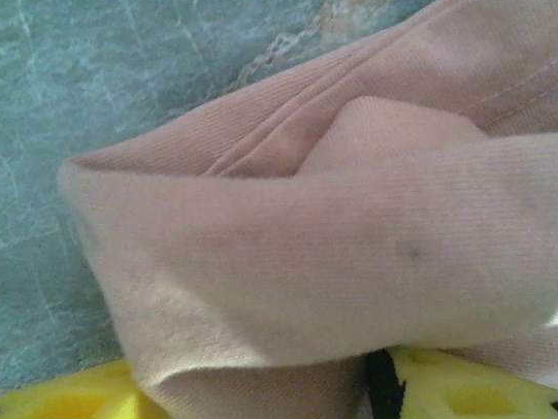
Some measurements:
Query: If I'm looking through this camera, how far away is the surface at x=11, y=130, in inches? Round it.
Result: 3 inches.
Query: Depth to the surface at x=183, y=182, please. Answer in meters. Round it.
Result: 0.08 meters.
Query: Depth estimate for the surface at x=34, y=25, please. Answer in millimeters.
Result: 75 millimeters.
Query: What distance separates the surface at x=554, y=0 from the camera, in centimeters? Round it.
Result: 8 centimeters.
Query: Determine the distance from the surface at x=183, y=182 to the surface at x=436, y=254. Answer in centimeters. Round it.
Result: 5 centimeters.
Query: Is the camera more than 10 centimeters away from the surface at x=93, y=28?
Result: No.
